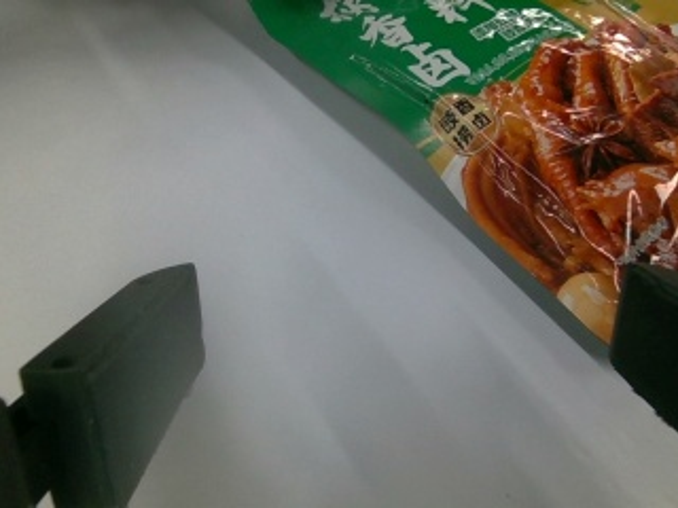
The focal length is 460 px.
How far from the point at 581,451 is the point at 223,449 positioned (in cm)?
9.4

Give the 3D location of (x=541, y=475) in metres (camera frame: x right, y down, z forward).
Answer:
(0.052, 0.057, 0.115)

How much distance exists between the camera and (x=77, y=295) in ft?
0.49

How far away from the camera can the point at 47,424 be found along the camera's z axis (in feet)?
0.20

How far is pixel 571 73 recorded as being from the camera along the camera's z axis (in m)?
0.17

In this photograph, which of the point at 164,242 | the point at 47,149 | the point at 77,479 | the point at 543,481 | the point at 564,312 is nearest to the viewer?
the point at 77,479

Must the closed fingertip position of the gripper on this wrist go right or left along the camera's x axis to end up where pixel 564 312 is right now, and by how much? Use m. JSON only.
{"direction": "right", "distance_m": 0.053}

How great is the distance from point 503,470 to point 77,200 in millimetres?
163

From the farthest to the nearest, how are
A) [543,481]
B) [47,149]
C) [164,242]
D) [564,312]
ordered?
[47,149], [164,242], [564,312], [543,481]

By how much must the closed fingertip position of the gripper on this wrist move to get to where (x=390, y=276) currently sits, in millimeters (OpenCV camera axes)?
(2, -1, 34)

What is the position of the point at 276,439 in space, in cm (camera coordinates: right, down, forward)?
(-1.7, 5.0, 12.4)

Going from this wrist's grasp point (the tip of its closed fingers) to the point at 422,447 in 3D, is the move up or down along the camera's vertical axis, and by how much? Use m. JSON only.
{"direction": "down", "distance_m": 0.043}

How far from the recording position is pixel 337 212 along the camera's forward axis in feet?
0.52

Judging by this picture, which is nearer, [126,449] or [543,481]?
[126,449]

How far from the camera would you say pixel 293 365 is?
133 mm

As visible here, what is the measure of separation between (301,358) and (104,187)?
0.10m

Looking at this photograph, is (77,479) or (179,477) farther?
(179,477)

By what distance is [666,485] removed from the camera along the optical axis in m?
0.11

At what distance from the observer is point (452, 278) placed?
0.14 m

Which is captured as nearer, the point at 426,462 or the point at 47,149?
the point at 426,462

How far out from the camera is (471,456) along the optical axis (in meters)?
0.12

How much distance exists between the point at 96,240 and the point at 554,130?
161 millimetres

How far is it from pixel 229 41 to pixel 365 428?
0.17 m

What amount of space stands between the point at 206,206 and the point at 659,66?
177mm

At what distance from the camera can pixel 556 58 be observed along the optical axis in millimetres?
173

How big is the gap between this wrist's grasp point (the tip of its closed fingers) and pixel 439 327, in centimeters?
3.2

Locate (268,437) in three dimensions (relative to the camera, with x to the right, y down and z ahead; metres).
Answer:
(-0.019, 0.049, 0.124)
